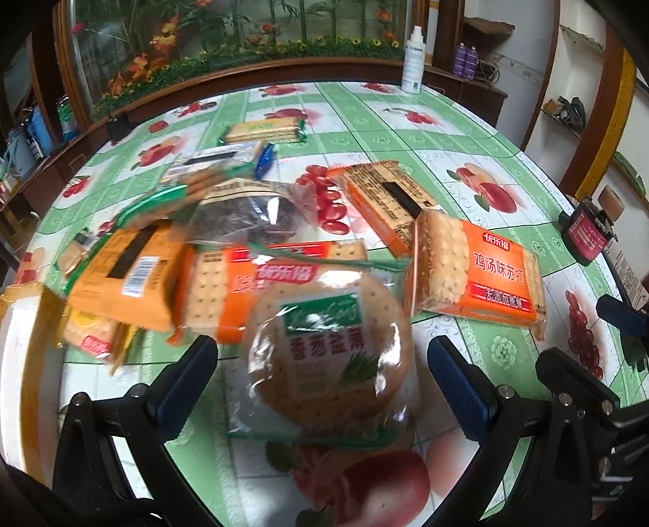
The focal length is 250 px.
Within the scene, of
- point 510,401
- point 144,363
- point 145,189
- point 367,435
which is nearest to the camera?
point 510,401

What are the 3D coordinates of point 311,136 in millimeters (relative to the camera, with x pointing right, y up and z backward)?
(-13, 156, -269)

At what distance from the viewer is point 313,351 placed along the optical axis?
0.318ft

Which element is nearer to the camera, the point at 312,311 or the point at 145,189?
the point at 312,311

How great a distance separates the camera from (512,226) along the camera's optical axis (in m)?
0.184

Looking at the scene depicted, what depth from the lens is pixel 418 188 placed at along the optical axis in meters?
0.179

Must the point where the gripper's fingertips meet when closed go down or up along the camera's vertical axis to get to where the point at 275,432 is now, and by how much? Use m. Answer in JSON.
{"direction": "down", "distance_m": 0.035}

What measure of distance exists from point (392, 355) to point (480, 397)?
1.68 inches

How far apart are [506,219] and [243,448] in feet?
0.891

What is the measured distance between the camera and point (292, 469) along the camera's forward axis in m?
0.090

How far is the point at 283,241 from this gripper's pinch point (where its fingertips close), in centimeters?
5.7

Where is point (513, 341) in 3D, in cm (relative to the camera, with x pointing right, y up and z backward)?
(12.6, -4.9, -12.4)

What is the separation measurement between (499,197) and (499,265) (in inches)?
5.70

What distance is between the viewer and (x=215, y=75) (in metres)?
0.777

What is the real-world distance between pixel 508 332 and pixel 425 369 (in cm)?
6.9

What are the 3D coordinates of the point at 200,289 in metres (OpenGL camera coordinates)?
(-0.068, -0.012, -0.128)

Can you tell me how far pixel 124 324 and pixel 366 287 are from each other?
146 mm

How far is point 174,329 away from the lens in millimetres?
112

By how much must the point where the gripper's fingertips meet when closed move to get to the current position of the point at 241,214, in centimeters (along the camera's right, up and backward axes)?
(-4.6, 6.6, -0.7)

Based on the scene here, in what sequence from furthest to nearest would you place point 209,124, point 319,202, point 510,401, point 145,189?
point 209,124
point 145,189
point 319,202
point 510,401

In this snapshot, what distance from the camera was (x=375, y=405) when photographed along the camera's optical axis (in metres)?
0.090

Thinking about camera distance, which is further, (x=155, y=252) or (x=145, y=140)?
(x=145, y=140)

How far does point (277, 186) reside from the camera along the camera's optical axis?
147 mm

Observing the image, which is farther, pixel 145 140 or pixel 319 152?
pixel 145 140

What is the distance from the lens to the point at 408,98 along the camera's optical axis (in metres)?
0.401

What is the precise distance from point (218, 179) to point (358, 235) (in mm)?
103

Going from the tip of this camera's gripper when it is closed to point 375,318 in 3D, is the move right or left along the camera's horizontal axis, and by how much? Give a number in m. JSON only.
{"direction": "right", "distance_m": 0.023}
